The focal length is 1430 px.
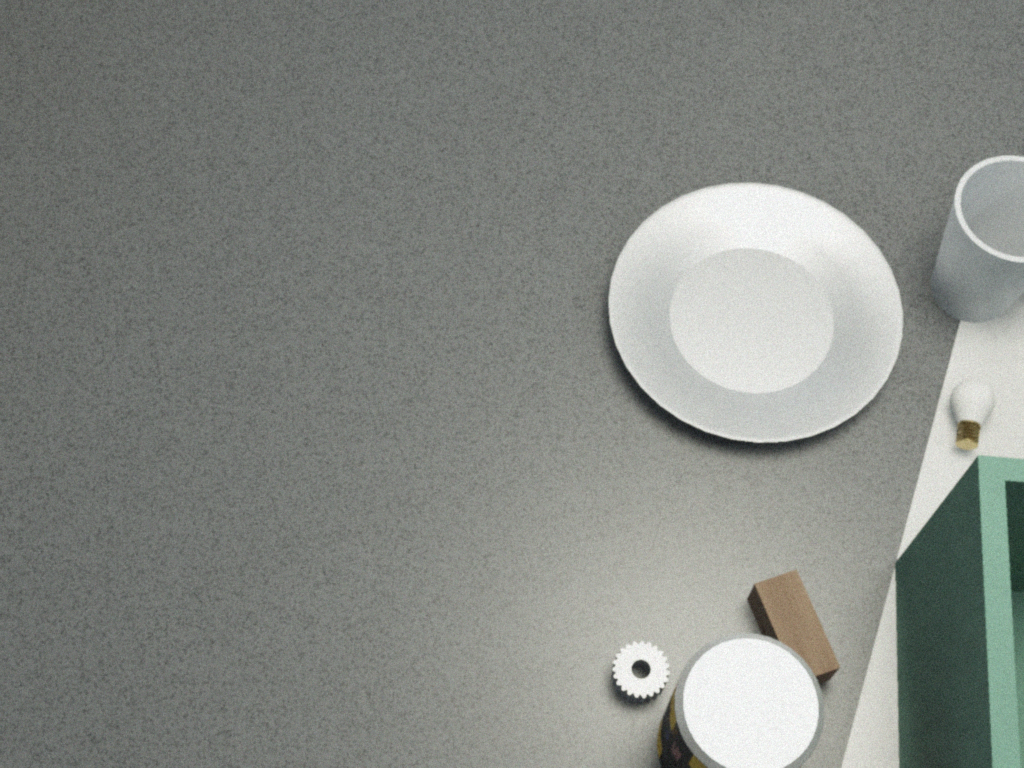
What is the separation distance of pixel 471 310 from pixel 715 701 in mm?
323

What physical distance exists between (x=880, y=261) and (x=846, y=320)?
1.74 inches

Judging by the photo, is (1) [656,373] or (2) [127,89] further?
(2) [127,89]

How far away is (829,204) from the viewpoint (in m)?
0.953

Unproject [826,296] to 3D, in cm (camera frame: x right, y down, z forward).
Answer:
(20.2, -5.6, 91.9)

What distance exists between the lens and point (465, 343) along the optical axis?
0.911 meters

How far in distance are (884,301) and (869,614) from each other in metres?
0.200

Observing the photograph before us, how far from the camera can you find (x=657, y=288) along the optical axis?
91.7 centimetres

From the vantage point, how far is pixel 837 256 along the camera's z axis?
0.923 m

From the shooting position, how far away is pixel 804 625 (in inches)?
31.52

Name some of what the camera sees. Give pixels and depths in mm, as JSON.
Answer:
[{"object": "cup", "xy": [999, 224], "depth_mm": 900}, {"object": "bulb", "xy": [971, 410], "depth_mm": 863}]

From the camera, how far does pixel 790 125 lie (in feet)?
3.215

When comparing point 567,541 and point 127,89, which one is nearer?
point 567,541

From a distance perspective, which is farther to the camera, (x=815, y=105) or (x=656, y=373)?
(x=815, y=105)

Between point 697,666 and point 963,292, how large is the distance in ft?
1.050

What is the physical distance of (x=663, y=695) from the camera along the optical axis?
81.5 cm

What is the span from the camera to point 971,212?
0.890m

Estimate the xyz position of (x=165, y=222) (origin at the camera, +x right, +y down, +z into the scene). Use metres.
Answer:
(-0.231, -0.107, 0.950)
